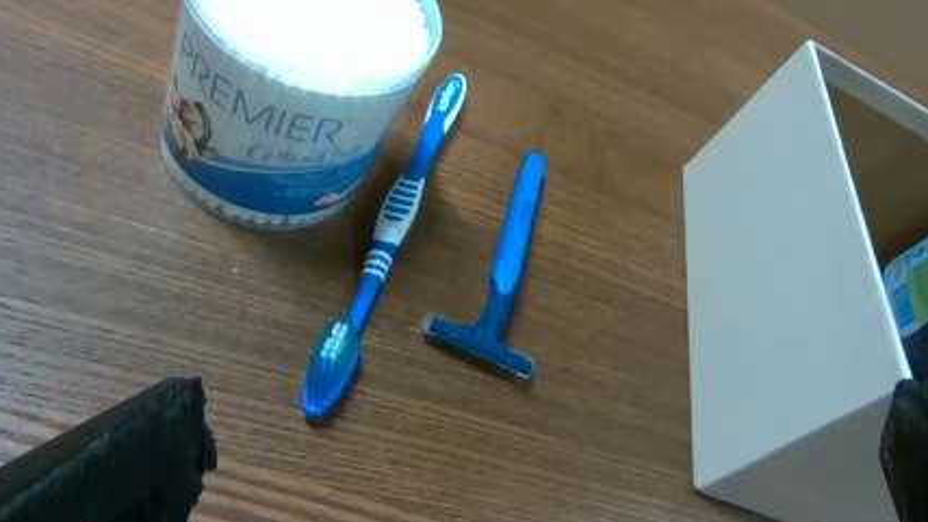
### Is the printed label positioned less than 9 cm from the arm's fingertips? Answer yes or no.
no

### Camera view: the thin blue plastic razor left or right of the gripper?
In this image, the thin blue plastic razor sits on the gripper's left.

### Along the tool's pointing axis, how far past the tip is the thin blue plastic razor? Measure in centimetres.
The gripper's remaining advance to be level with the thin blue plastic razor is 17.0 cm.

